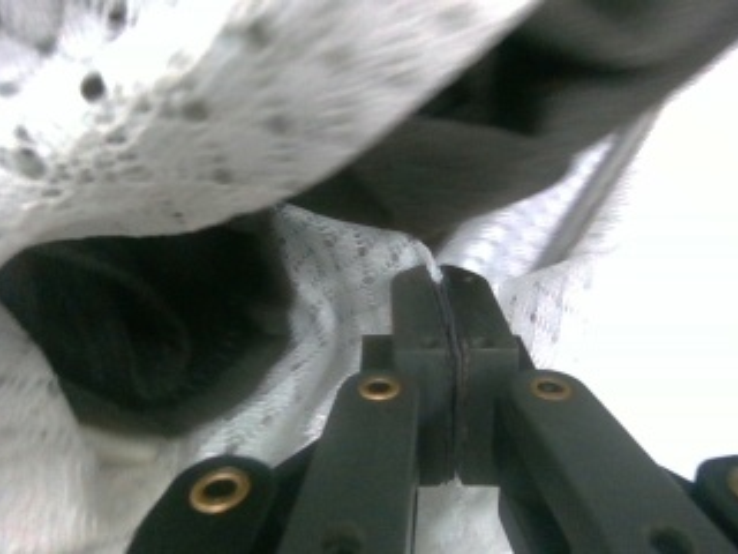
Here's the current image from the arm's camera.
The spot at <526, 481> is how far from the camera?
6.7 cm

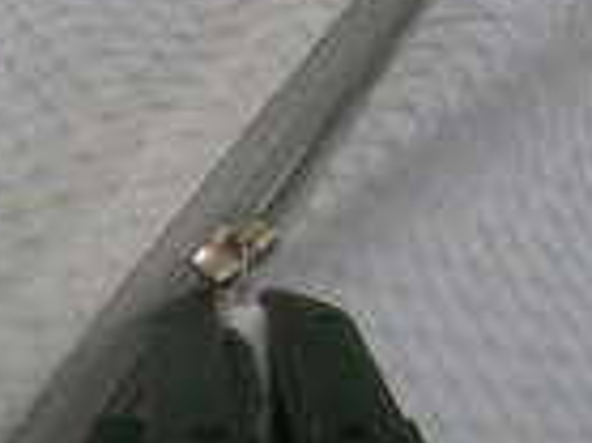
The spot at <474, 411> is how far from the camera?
16.1 cm

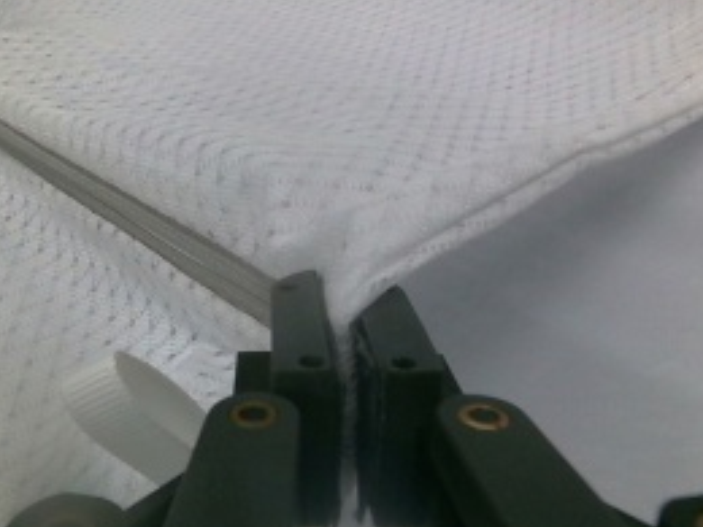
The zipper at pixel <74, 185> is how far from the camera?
16.6 cm

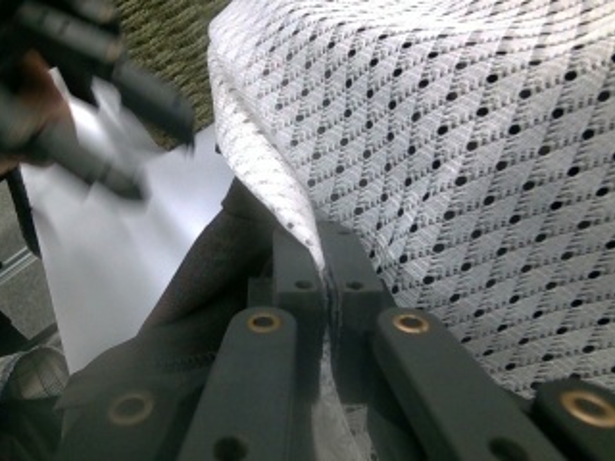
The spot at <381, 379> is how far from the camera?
7.2 cm

